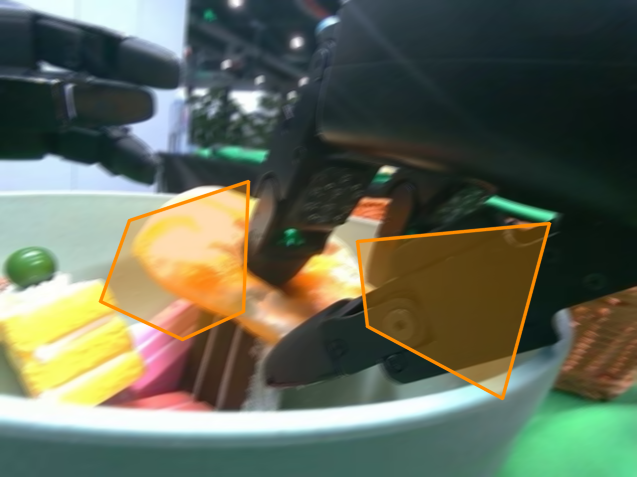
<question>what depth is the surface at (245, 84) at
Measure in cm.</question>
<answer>~514.1 centimeters</answer>
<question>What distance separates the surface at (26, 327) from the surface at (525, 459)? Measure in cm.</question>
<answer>~19.8 centimeters</answer>
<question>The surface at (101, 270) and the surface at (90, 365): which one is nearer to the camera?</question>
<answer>The surface at (90, 365)</answer>
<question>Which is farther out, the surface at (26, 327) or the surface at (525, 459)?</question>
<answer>The surface at (525, 459)</answer>
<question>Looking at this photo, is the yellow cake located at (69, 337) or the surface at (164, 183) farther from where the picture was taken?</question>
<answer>The surface at (164, 183)</answer>
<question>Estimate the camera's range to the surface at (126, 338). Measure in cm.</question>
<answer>~11.9 centimeters</answer>
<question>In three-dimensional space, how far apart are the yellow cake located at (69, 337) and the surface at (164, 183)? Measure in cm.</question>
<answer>~114.2 centimeters</answer>
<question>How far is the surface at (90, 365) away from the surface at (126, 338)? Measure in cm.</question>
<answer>~1.2 centimeters</answer>
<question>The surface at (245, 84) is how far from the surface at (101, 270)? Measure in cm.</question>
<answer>~543.2 centimeters</answer>
